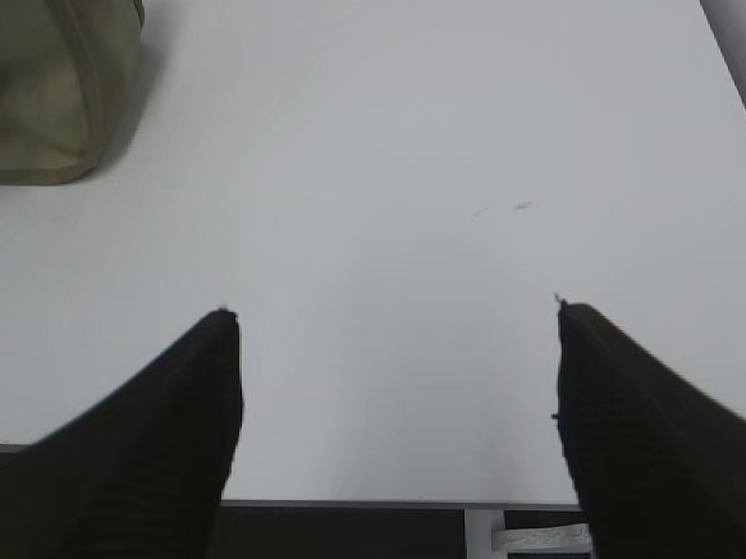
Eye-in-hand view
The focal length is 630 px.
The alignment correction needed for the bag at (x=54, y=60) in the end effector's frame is twenty-one centimetres left and one centimetre up.
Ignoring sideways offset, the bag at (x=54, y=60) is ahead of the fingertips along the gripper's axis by thirty centimetres.
